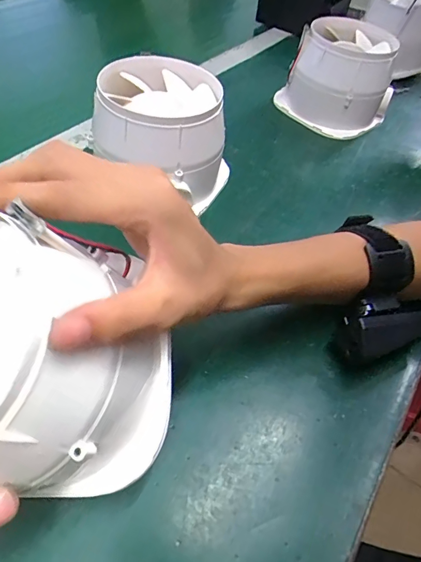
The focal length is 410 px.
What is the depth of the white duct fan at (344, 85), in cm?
55.2
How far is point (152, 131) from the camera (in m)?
0.348
